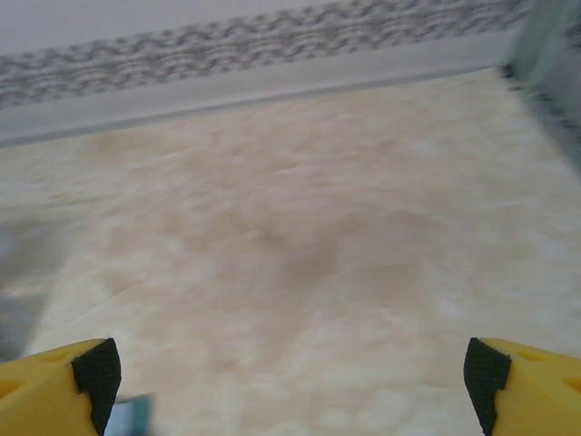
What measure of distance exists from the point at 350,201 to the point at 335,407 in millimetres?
205

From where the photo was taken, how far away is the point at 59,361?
3.04 inches

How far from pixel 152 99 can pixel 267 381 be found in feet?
1.366

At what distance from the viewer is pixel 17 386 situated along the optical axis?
0.227ft

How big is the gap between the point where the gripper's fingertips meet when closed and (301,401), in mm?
218

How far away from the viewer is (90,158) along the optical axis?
47.5 centimetres

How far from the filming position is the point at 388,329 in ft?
1.011

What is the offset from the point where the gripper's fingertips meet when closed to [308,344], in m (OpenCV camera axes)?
(0.014, 0.070, 0.214)

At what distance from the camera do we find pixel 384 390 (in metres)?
0.281

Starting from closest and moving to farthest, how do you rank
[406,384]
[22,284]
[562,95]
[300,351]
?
1. [406,384]
2. [300,351]
3. [22,284]
4. [562,95]

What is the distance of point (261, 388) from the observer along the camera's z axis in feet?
0.955

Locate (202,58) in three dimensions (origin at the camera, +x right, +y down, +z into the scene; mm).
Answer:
(-117, -218, 474)

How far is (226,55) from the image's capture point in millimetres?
475

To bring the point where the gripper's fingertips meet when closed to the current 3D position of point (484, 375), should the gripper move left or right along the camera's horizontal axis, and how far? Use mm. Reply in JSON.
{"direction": "right", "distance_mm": 46}

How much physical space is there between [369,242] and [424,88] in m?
0.264

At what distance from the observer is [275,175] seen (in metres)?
0.423

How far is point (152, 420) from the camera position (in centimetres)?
28.5

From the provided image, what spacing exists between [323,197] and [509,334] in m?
0.216

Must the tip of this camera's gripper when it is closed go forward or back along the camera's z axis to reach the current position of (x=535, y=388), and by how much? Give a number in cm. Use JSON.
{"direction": "back", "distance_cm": 2.5}

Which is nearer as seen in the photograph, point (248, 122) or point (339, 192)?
point (339, 192)

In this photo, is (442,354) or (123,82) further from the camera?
(123,82)

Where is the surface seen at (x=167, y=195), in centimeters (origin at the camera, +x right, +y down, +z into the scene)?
(-14.6, -3.1, 42.3)

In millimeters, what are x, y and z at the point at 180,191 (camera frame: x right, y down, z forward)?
(-132, -37, 425)

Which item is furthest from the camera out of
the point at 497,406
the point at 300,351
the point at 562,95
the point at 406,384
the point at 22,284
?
the point at 562,95

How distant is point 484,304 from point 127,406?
31.3 centimetres

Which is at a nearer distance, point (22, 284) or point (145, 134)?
point (22, 284)

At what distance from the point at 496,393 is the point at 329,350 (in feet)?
0.766
